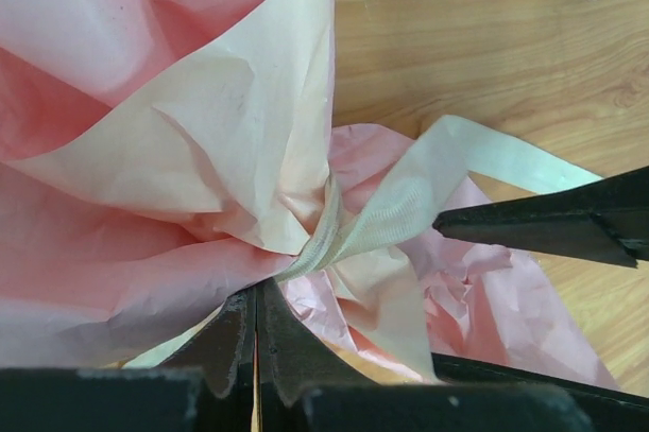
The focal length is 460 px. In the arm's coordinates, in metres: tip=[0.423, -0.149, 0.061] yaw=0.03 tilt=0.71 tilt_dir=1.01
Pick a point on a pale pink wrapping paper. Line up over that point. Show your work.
Pale pink wrapping paper: at (32, 235)
Where the gripper would land: (206, 238)
Offset right in the picture ≈ -0.064 m
Offset up in the picture ≈ 0.012 m
Picture right, in the arm's axes = (cos(yaw), sin(yaw)) = (cos(0.03), sin(0.03)) = (1.000, 0.030)
Picture up, in the arm's axes = (-sin(yaw), cos(yaw)) = (-0.030, 1.000)
Move = offset right × picture right + offset up × picture up = -0.064 × (1.000, 0.030) + 0.012 × (-0.030, 1.000) = (-0.064, 0.010) m
Target = tip + move = (0.423, -0.149) + (-0.064, 0.010) = (0.359, -0.139) m
Length of the move = √((-0.064)² + 0.010²) = 0.065 m
Lined up before moving (within 0.02 m)? 0.065 ≥ 0.02, so no
